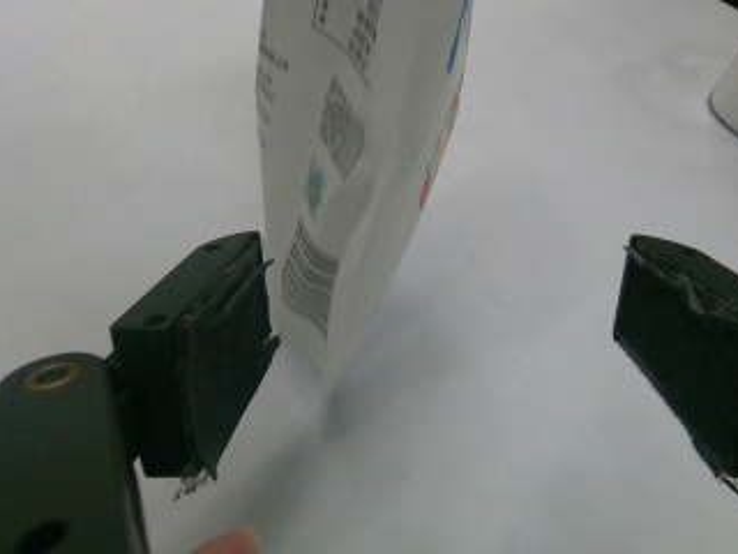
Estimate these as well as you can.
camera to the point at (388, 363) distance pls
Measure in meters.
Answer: I'd say 0.163 m.
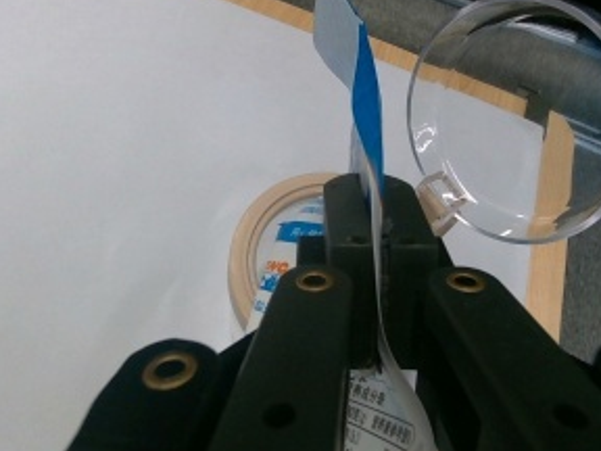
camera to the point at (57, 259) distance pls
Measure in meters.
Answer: I'd say 0.253 m.
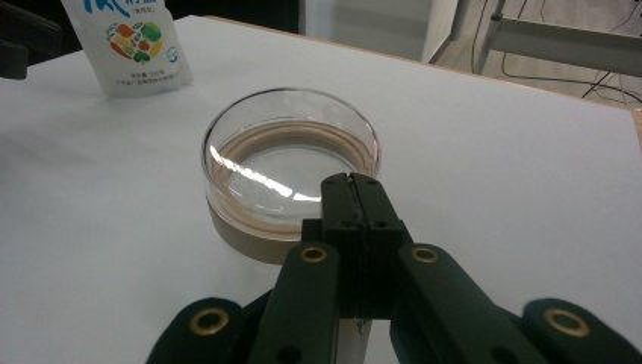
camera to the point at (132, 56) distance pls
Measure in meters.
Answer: I'd say 0.358 m.
